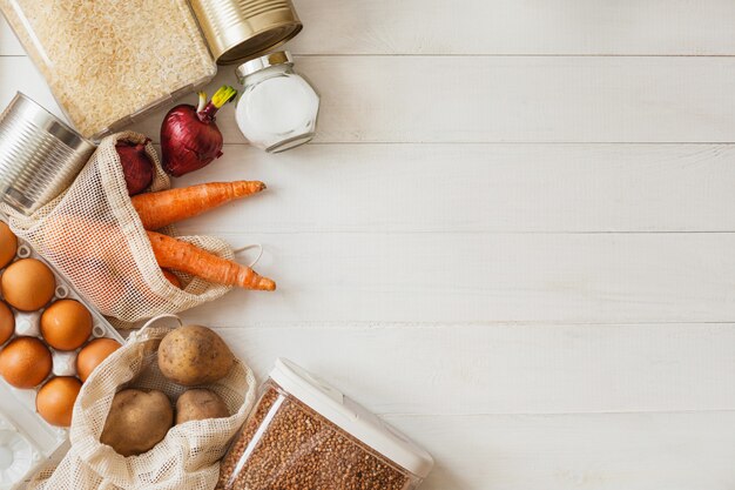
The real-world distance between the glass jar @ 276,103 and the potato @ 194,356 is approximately 21.9 centimetres.
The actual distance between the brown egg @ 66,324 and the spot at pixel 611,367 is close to 47.0 centimetres.
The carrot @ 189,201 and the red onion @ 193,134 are 5.7 centimetres apart.
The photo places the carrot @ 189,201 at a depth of 99.3 centimetres.
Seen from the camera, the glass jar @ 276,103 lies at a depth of 98.1 centimetres.
